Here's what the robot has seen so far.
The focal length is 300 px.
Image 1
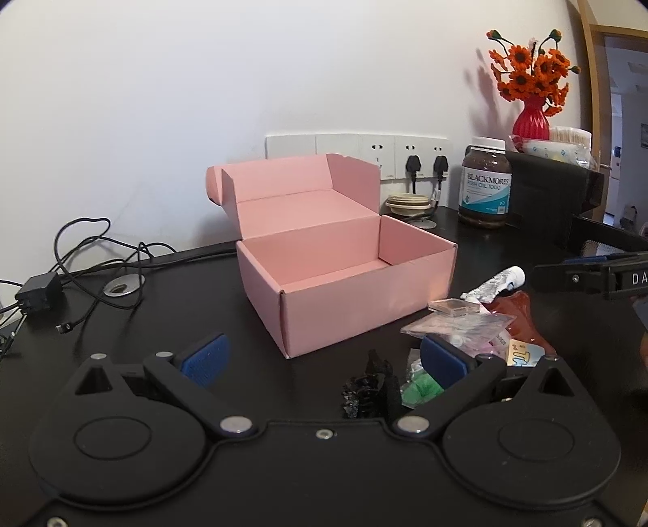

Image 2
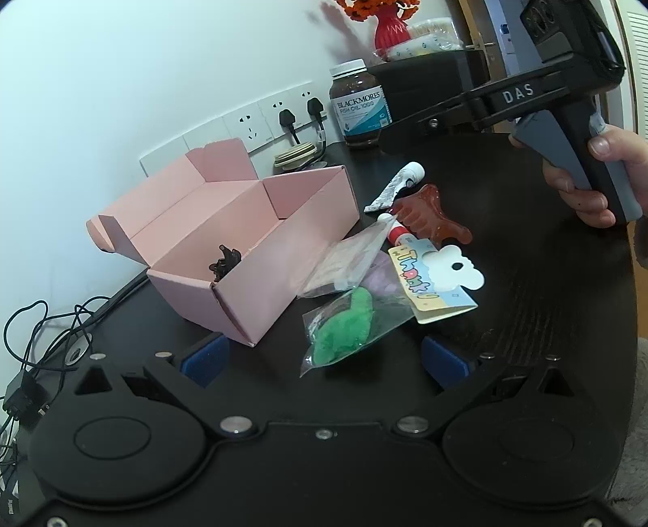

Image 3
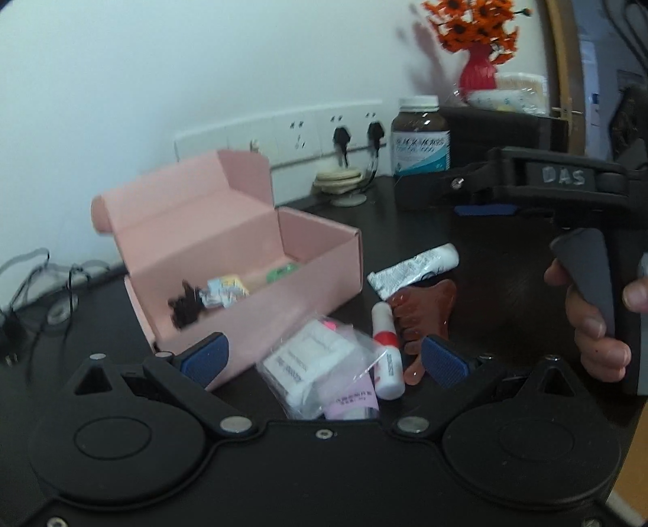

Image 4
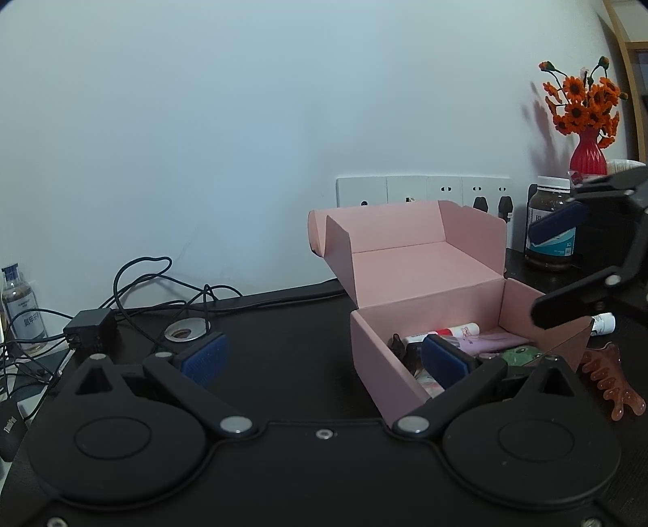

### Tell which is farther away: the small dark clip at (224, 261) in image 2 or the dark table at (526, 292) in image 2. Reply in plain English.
I think the small dark clip.

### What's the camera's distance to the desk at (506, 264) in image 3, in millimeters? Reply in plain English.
I'd say 275 millimetres.

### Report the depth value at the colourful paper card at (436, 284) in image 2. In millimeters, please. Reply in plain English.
I'd say 159 millimetres.

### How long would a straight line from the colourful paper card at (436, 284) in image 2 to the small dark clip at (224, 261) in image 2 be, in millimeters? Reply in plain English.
Straight line: 196 millimetres.

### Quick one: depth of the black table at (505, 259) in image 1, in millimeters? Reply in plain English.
Around 374 millimetres.

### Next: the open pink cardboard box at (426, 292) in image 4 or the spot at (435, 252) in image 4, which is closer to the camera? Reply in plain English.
The open pink cardboard box at (426, 292) in image 4, by the look of it.

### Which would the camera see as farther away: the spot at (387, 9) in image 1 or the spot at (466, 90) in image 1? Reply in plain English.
I'd go with the spot at (466, 90) in image 1.

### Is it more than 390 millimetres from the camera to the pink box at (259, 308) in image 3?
Nope

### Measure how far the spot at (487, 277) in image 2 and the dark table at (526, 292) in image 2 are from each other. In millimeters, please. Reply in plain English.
Roughly 30 millimetres in a straight line.

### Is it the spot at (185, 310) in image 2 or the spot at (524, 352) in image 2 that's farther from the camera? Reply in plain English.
The spot at (185, 310) in image 2, by depth.

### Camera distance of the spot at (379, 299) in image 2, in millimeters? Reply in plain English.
Roughly 175 millimetres.

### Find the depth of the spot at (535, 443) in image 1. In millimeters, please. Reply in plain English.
About 44 millimetres from the camera.

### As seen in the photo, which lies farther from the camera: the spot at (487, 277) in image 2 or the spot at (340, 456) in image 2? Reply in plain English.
The spot at (487, 277) in image 2 sits farther back.

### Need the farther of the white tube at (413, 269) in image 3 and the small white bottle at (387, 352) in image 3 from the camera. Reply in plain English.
The white tube is the farther one.

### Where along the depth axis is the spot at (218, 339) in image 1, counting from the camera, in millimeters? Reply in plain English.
The camera is 122 millimetres from the spot at (218, 339) in image 1.

